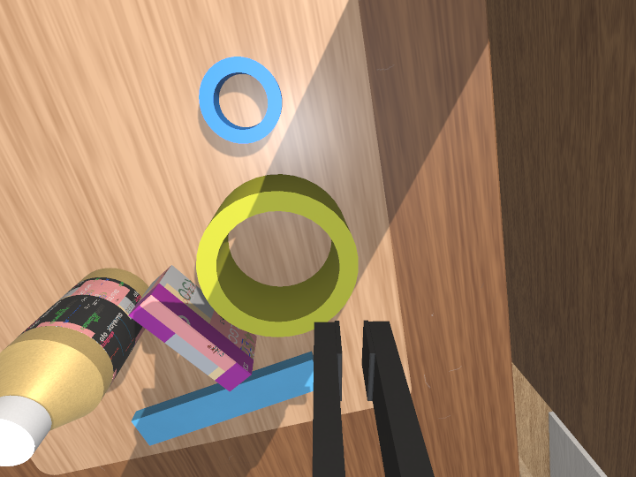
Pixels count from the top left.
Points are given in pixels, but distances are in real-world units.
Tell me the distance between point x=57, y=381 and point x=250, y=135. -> ~0.17 m
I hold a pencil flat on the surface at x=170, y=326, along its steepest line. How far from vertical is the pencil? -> ~90 deg
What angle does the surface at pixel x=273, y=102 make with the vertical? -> ~90 deg
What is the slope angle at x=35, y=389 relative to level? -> ~58 deg
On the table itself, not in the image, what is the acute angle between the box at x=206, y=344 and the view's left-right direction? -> ~49 deg
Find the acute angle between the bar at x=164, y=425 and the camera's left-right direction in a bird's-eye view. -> ~20 deg
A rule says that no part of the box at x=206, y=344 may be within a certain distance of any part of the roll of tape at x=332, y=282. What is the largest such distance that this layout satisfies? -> ~0.02 m
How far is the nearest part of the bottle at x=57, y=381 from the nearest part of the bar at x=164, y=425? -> ~0.07 m
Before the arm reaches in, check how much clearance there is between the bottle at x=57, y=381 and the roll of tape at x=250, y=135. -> ~0.13 m
